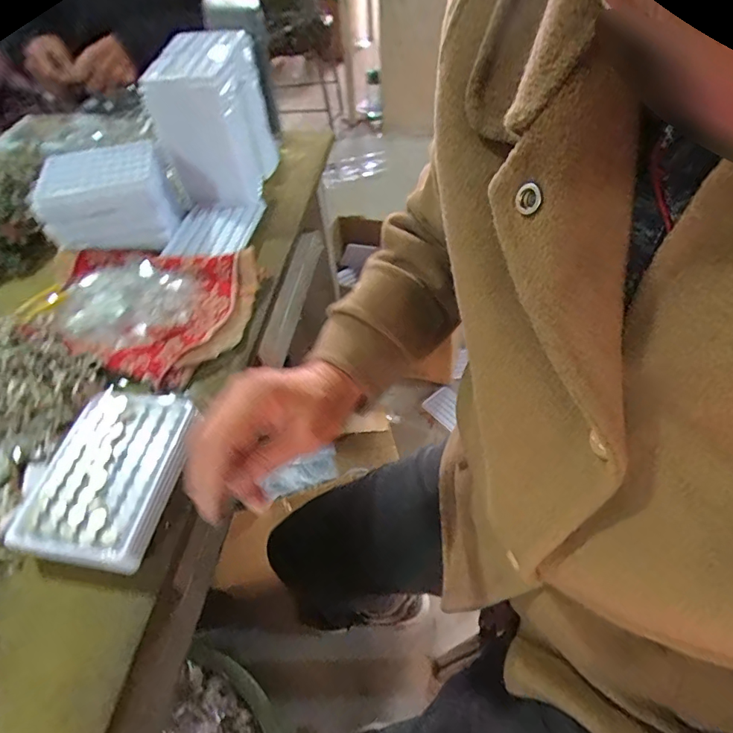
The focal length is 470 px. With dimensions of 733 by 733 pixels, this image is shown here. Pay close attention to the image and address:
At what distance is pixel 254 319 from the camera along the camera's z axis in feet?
1.590

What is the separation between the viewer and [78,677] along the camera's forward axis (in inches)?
11.92

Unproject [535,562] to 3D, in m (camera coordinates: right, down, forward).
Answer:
(0.086, 0.100, 0.239)

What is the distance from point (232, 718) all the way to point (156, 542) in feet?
1.792

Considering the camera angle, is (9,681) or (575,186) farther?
(9,681)

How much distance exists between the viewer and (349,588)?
557 millimetres

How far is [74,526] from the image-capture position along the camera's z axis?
335 mm

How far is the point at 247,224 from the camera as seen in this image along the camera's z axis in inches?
22.60

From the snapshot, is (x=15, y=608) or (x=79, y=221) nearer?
(x=15, y=608)

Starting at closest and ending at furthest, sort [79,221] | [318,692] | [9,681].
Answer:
[9,681] → [79,221] → [318,692]

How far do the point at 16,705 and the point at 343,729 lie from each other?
2.333 ft

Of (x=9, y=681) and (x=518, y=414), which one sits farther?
(x=9, y=681)

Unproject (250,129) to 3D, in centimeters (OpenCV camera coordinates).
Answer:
(-14.3, -29.2, 57.7)

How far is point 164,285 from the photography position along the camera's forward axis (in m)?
0.510

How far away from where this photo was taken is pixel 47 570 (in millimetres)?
339

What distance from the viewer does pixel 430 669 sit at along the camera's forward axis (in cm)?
89.2

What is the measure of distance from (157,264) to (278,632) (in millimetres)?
770

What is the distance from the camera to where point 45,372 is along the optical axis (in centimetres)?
42.1

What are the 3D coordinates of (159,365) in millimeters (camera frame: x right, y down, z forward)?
(-197, -1, 443)

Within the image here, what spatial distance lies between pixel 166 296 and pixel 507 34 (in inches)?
16.12

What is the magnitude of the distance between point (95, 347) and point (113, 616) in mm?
245

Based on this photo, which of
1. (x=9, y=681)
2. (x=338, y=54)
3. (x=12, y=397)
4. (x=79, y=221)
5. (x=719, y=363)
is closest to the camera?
(x=719, y=363)

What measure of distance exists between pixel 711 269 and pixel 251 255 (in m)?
0.448
